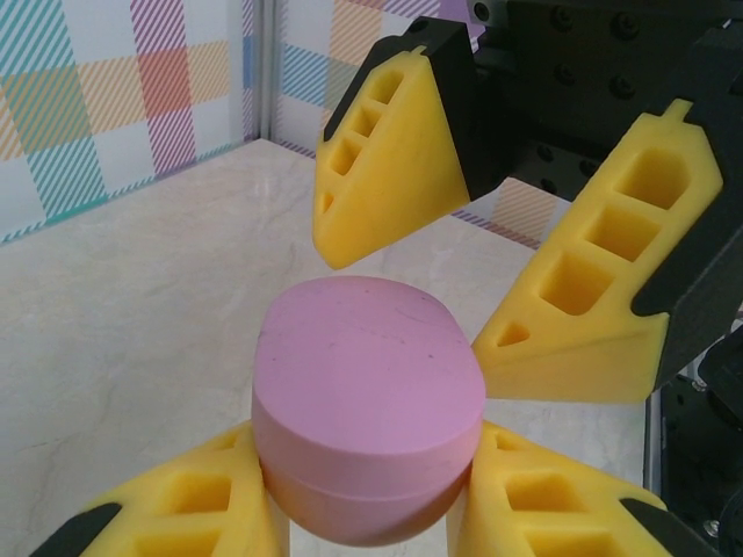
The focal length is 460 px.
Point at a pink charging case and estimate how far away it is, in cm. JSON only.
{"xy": [369, 385], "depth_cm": 6.9}
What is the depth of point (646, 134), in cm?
8.4
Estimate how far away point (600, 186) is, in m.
0.086
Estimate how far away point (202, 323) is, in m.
0.479
